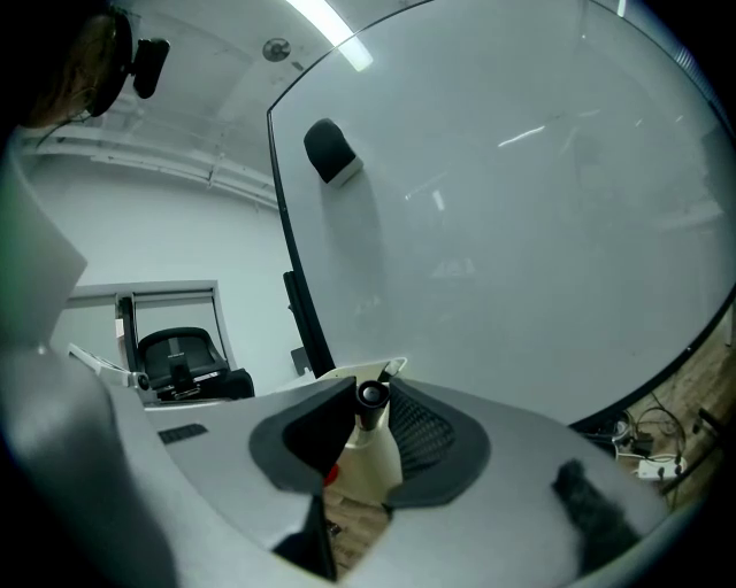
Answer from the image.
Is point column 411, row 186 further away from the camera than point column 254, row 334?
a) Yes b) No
b)
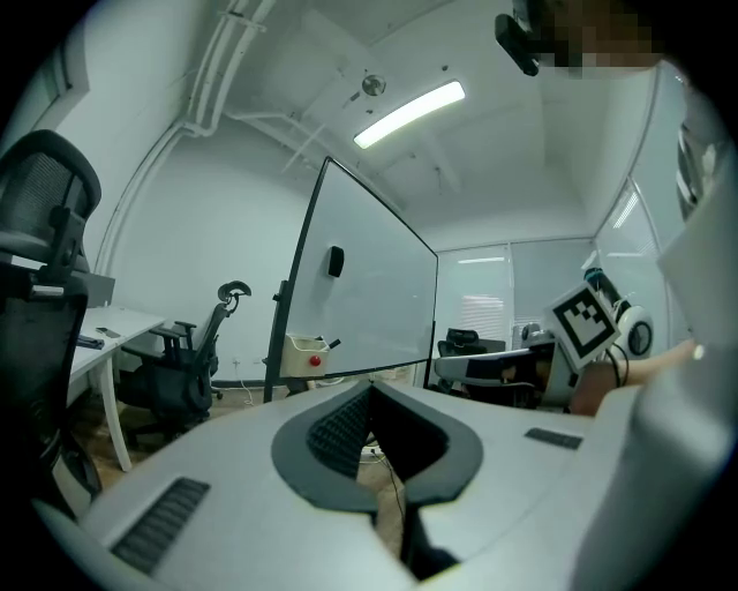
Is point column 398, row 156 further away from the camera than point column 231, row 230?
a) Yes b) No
a)
